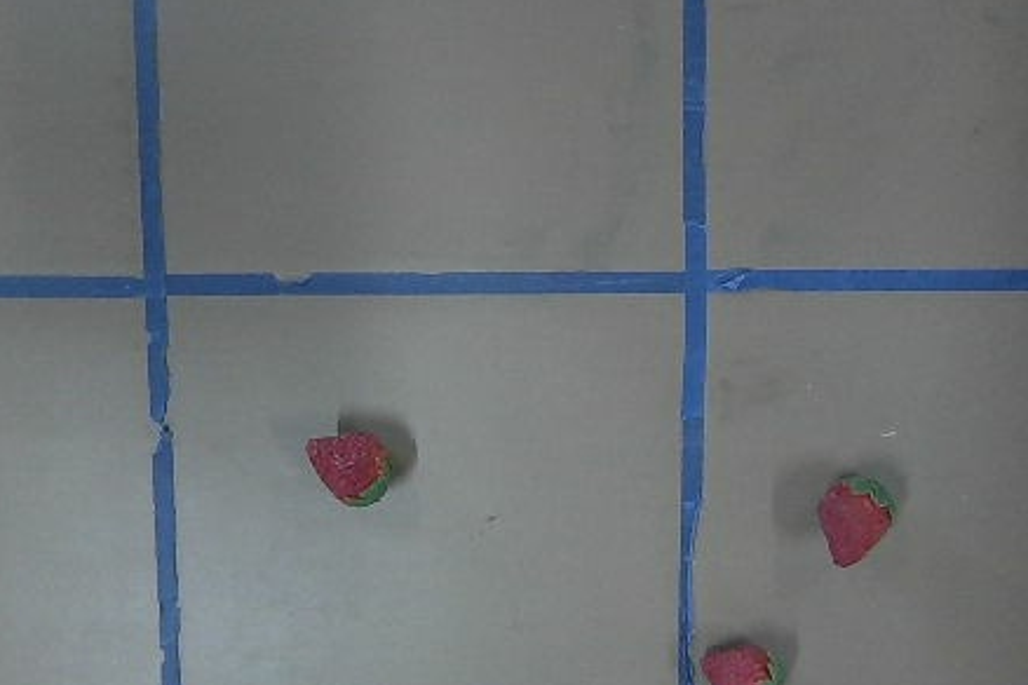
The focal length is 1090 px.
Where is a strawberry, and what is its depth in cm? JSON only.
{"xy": [353, 463], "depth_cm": 47.4}
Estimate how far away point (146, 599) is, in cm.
50.9
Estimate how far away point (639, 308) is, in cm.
49.3
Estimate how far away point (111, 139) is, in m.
0.488
